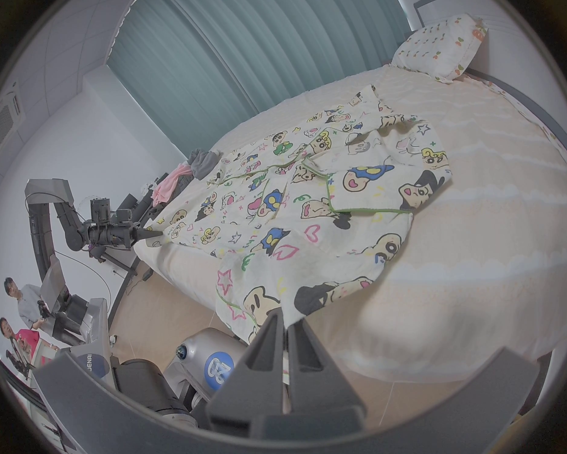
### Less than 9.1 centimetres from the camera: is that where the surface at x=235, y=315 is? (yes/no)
no

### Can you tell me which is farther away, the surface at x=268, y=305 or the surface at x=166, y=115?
the surface at x=166, y=115

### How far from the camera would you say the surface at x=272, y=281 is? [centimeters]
11.7 centimetres

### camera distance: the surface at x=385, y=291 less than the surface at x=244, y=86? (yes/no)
yes

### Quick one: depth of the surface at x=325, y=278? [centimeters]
10.3 centimetres

